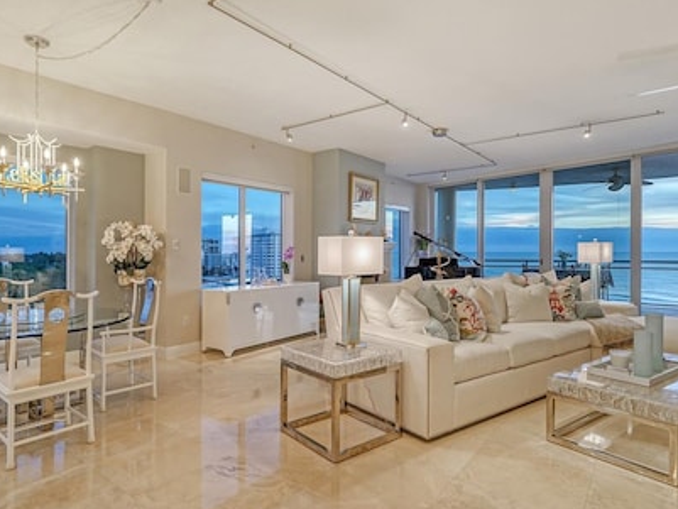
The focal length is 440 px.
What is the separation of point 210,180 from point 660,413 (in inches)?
185

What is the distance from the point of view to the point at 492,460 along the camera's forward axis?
8.72ft

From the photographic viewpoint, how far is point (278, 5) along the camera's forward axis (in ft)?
8.64

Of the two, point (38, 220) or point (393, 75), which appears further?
point (38, 220)

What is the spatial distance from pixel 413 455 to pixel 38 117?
4009 mm

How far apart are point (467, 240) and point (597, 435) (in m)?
6.46

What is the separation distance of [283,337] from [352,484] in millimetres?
3376

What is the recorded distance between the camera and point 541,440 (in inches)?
116

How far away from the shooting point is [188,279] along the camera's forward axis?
16.5 ft

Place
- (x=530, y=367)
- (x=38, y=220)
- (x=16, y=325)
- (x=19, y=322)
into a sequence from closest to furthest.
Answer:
(x=16, y=325) < (x=19, y=322) < (x=530, y=367) < (x=38, y=220)

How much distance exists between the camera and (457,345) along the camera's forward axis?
3.31 m

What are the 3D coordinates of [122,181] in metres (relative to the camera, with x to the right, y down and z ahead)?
(-2.46, -0.83, 4.80)

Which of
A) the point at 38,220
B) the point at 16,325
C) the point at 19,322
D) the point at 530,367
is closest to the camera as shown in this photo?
the point at 16,325

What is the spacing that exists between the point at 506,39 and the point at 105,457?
3.80 metres

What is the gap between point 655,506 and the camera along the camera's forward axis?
2.25 m

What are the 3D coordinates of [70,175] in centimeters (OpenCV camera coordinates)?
(-211, -62, 329)

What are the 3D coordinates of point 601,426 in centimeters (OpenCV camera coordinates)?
(181, 119, 319)

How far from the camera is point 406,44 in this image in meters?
3.18

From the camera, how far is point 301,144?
619 cm

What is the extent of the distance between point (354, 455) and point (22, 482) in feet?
5.98

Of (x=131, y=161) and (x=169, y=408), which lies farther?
(x=131, y=161)

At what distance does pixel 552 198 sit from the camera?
8034 mm

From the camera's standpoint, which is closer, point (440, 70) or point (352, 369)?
point (352, 369)
